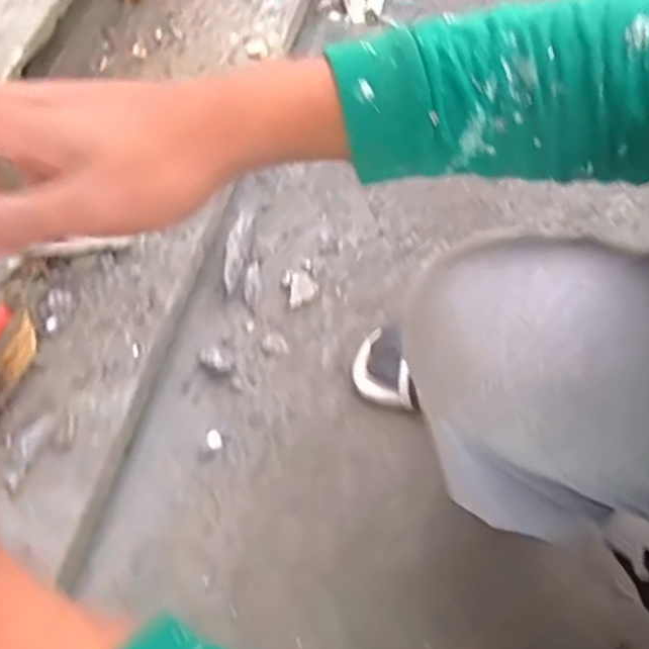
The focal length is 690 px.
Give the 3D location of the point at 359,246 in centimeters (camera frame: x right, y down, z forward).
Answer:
(5.0, -10.6, 95.4)

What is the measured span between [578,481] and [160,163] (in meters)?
0.267

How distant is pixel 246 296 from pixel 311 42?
474 millimetres

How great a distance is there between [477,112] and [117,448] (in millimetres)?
603

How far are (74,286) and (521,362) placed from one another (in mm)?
680

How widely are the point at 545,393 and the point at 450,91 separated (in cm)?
14.8

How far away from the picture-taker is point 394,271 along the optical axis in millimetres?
936

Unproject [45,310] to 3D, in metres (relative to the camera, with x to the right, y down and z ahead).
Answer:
(-0.330, -0.014, 0.855)

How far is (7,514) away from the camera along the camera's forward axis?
2.422 feet

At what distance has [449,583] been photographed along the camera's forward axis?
0.739 metres

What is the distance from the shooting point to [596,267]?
0.338m

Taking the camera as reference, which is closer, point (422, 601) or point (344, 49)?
point (344, 49)

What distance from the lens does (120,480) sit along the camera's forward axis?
832mm

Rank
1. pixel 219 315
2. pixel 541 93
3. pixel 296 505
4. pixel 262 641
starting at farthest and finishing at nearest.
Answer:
pixel 219 315, pixel 296 505, pixel 262 641, pixel 541 93

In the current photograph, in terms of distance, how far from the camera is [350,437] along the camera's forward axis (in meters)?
0.817

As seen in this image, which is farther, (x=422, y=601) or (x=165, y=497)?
(x=165, y=497)

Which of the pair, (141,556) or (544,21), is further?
(141,556)

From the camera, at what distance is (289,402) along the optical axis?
2.811ft

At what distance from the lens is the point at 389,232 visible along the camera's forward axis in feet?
3.158

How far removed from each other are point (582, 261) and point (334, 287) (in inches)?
23.57

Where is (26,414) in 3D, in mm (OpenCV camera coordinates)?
(-336, 105, 808)

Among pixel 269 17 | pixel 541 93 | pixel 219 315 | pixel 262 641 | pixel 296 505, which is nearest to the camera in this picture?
pixel 541 93

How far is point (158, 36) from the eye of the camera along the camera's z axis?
1.072 m
